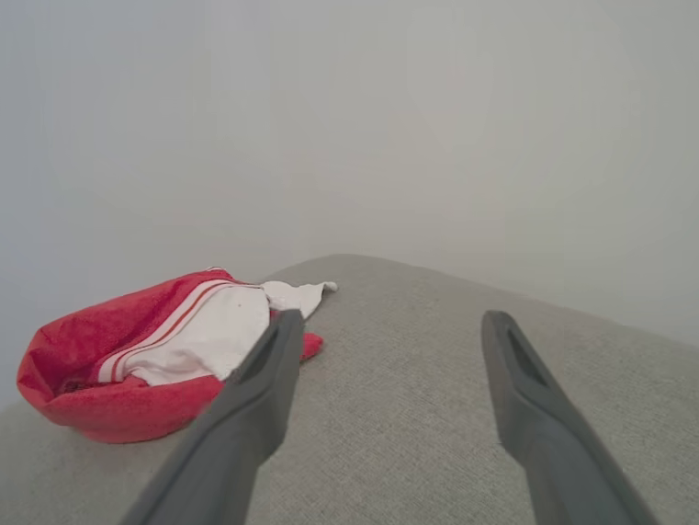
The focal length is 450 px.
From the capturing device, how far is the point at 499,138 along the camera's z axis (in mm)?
458

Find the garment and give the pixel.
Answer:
[139,356]

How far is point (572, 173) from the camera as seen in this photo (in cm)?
40.9

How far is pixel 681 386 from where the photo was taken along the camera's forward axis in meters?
0.273

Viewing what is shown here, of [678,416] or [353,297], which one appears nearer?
[678,416]

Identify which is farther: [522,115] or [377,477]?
[522,115]

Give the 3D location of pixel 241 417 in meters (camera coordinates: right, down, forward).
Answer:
(-0.017, 0.025, 0.075)

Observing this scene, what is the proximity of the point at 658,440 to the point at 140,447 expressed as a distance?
32.2 centimetres

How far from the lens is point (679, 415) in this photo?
253 mm

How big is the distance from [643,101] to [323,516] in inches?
14.79

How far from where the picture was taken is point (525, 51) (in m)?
0.400

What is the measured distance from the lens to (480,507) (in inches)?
8.83

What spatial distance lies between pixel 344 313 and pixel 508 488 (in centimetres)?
21.6

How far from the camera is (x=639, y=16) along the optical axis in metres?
0.321

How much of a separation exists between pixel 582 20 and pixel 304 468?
39.7cm

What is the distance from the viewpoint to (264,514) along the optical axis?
0.246 metres

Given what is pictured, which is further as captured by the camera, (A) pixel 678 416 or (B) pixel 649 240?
(B) pixel 649 240

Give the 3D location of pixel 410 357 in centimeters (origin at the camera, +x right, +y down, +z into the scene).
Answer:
(4.6, 7.1, 34.2)
